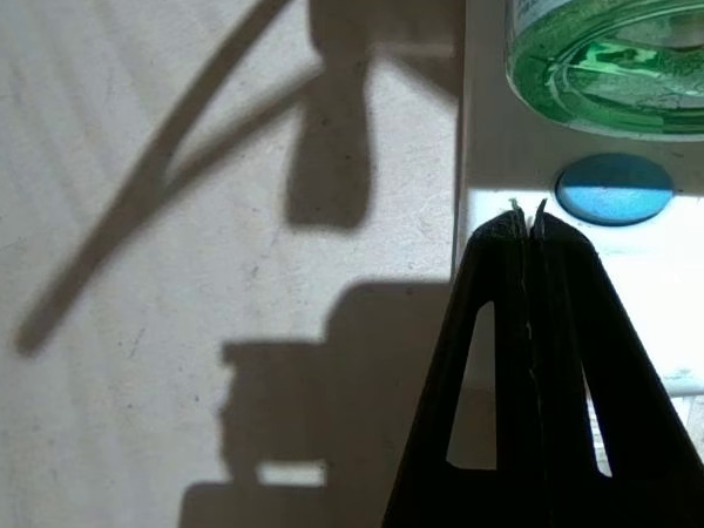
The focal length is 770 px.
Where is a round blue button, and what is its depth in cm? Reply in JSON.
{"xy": [615, 189], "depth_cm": 14.4}
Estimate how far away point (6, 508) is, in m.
0.164
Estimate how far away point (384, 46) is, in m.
0.180
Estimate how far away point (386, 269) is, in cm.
17.4
